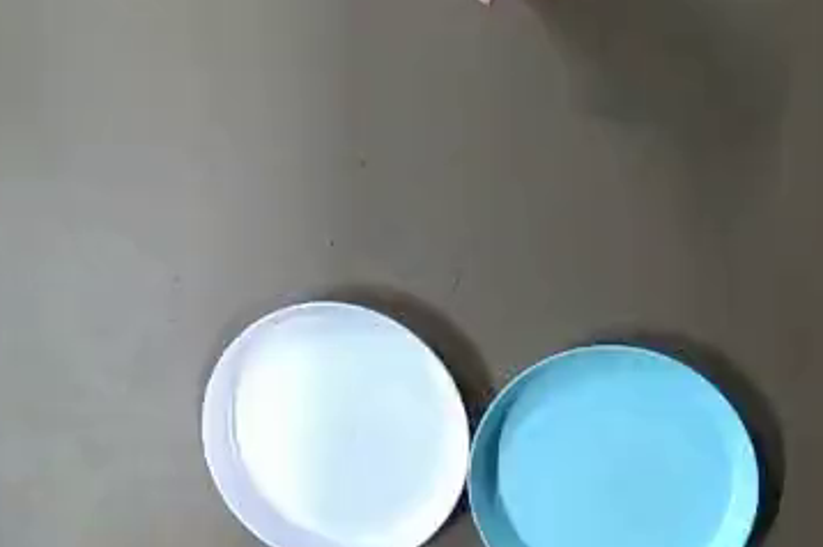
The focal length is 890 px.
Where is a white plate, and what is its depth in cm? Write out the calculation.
Pixel: (336, 433)
Edge pixels: (203, 435), (470, 435)
Span in pixels = 470 - 203 = 267 px
Real span ~ 18.6 cm
Depth = focal length * real span / span in pixels = 890 * 18.6 / 267 = 62.0 cm
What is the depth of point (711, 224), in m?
0.543
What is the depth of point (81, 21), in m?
0.586
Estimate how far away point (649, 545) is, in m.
0.584
